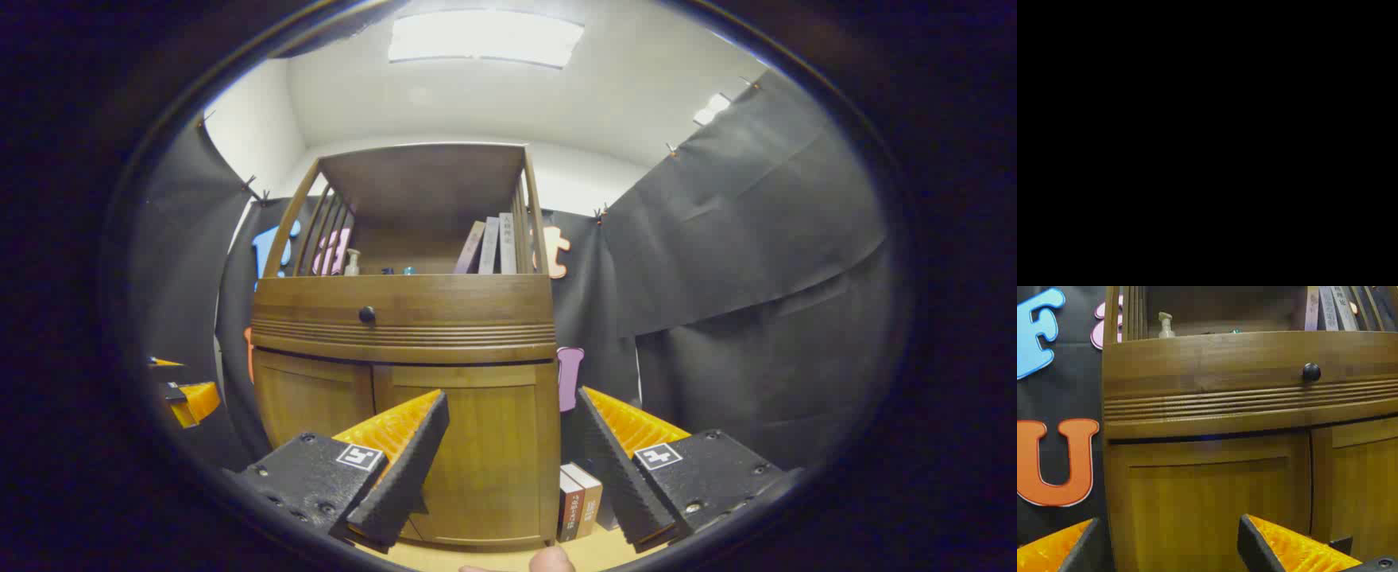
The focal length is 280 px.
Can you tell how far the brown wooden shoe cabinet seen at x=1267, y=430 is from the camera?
33.6 centimeters

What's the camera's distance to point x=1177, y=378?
32.5 centimeters

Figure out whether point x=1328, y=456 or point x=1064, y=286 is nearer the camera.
point x=1328, y=456

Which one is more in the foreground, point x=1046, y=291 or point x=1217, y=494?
point x=1217, y=494

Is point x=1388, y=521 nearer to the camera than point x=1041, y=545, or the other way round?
point x=1041, y=545

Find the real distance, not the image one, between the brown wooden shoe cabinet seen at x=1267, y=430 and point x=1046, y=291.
88.8 centimeters

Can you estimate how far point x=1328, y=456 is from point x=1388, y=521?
17.2 centimeters

